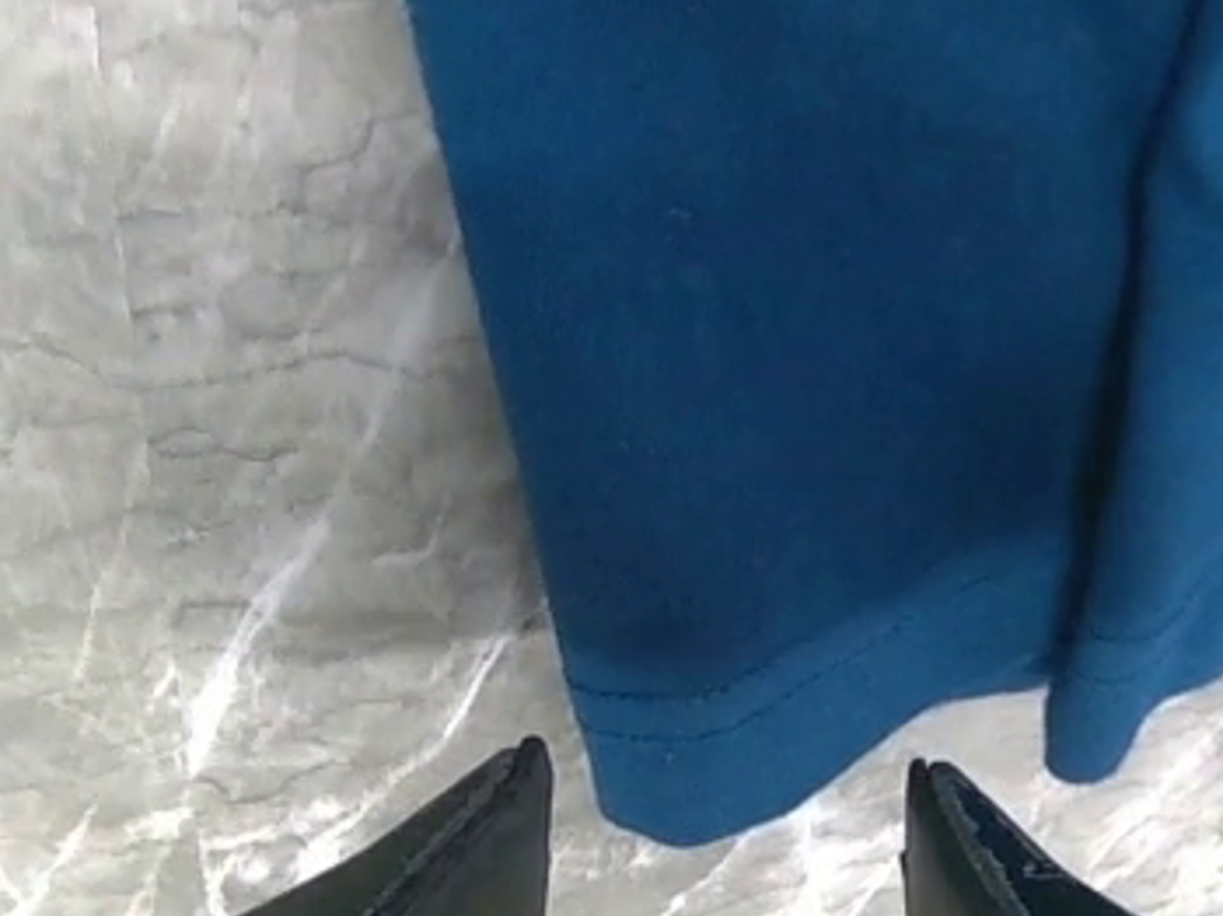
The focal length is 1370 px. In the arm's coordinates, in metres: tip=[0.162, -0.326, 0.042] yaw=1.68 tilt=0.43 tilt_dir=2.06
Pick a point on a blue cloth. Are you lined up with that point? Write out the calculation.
Blue cloth: pixel (1105, 235)
Going straight down, the gripper lands at: (656, 649)
Error right in the image ≈ 0.055 m
Error up in the image ≈ 0.043 m
Image right, in the arm's axes = (cos(yaw), sin(yaw)) = (cos(1.68), sin(1.68)) = (-0.109, 0.994)
Image up, in the arm's axes = (-sin(yaw), cos(yaw)) = (-0.994, -0.109)
Move = error right × image right + error up × image up = 0.055 × (-0.109, 0.994) + 0.043 × (-0.994, -0.109) = (-0.049, 0.050) m
New position = tip + move = (0.162, -0.326) + (-0.049, 0.050) = (0.113, -0.276) m
Length of the move = √((-0.049)² + 0.050²) = 0.070 m
Lined up (within 0.02 m)? 0.070 ≥ 0.02, so no
